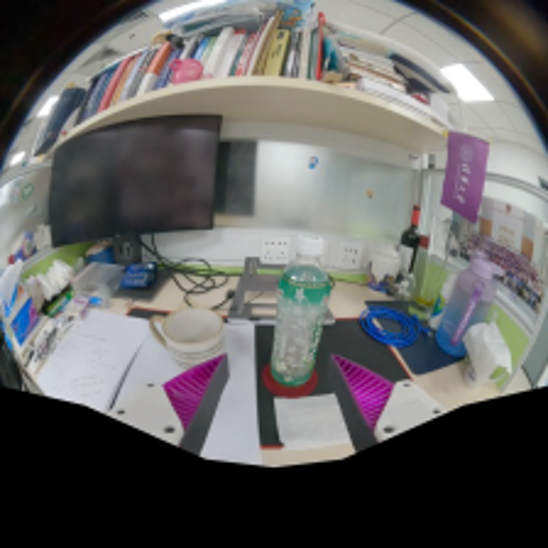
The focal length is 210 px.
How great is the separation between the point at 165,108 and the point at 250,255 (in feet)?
1.593

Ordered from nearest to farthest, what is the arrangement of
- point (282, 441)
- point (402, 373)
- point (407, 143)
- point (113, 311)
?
point (282, 441) → point (402, 373) → point (113, 311) → point (407, 143)

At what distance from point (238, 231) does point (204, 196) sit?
142 mm

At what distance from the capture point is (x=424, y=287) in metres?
0.490

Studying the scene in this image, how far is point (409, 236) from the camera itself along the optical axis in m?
0.561

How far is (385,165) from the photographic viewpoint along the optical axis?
0.556 m

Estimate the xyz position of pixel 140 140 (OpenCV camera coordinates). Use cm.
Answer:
(-34.0, -33.6, 37.8)

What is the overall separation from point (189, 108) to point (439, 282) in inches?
30.17

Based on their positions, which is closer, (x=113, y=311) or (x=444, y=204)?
(x=444, y=204)

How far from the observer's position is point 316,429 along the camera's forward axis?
0.709 feet

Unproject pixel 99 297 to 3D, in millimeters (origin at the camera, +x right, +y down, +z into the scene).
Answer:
(-434, 60, 390)

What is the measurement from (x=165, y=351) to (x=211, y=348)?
135 mm

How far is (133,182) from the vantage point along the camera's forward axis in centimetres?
42.0

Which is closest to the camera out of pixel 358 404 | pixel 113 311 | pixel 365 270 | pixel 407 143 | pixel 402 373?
pixel 358 404

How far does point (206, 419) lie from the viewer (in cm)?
8.9

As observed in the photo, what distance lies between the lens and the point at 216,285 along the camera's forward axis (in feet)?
1.900

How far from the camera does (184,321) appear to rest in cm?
30.5

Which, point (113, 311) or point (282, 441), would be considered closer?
point (282, 441)

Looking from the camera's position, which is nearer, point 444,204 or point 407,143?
point 444,204

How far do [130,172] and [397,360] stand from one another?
2.428 ft

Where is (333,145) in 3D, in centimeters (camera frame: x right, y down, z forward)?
(17.3, -37.3, 52.9)

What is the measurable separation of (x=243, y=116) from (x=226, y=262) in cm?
43.3

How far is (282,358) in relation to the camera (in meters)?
0.260
